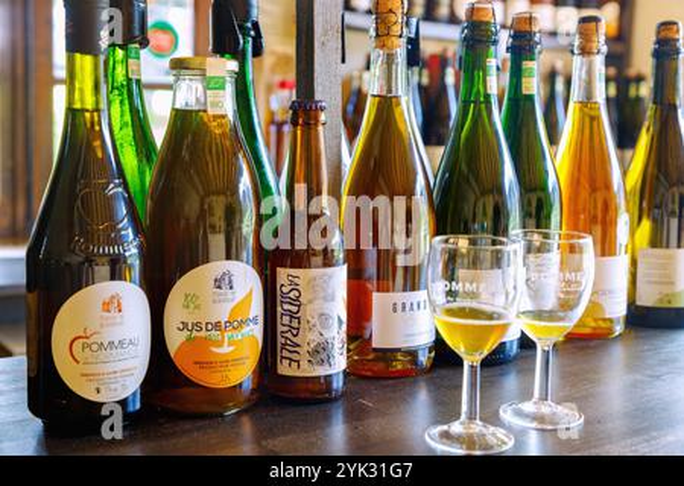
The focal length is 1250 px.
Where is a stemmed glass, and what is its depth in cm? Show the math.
Location: (473, 325)
Edge pixels: (468, 453), (476, 236)
Apparent span = √((476 − 468)² + (453 − 236)²) = 217 px
True span ≈ 15.2 cm
Depth = focal length × true span / apparent span = 1250 × 15.2 / 217 = 87.6 cm
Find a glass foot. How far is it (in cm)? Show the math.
Location: (468, 438)
Edge pixels: (426, 436), (514, 441)
Apparent span = √((514 − 426)² + (441 − 436)²) = 88 px
True span ≈ 6.2 cm
Depth = focal length × true span / apparent span = 1250 × 6.2 / 88 = 88.1 cm
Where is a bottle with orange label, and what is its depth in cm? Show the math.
Location: (204, 249)
Edge pixels: (204, 58), (204, 413)
Apparent span = 413 − 58 = 355 px
True span ≈ 26.1 cm
Depth = focal length × true span / apparent span = 1250 × 26.1 / 355 = 91.9 cm
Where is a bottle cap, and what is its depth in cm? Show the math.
Location: (201, 64)
Edge pixels: (169, 64), (237, 64)
Apparent span = 237 − 169 = 68 px
True span ≈ 4.9 cm
Depth = focal length × true span / apparent span = 1250 × 4.9 / 68 = 90.1 cm
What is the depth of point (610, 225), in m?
1.237
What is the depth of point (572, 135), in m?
1.268
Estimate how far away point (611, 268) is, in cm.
119.2
